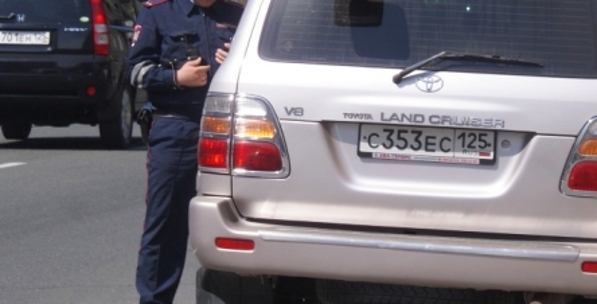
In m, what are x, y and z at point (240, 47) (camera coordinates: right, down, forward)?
(-0.21, -0.37, 7.22)

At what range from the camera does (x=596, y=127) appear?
22.4 feet

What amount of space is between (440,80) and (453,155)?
10.4 inches

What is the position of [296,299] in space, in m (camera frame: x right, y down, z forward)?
(-0.01, 0.54, 7.50)

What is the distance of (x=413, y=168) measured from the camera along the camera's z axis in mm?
6943

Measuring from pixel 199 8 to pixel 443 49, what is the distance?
2137mm

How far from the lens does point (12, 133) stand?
22.9 meters

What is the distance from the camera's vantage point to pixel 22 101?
67.2ft

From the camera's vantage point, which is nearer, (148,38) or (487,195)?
(487,195)

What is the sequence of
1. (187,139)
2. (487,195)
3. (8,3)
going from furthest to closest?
(8,3)
(187,139)
(487,195)

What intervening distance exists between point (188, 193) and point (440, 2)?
6.77 ft

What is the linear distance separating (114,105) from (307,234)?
552 inches

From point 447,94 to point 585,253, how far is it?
720mm

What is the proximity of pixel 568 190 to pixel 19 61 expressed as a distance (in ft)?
46.4

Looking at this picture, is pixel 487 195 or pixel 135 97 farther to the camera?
pixel 135 97

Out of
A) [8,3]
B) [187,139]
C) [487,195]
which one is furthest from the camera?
[8,3]

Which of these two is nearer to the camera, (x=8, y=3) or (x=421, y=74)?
(x=421, y=74)

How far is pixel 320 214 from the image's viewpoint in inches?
276

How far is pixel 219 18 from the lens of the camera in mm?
8954

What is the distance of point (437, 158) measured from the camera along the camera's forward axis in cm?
692

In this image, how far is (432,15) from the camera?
707cm

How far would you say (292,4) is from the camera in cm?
722

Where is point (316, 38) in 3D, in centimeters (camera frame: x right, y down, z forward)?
(6, -40, 715)
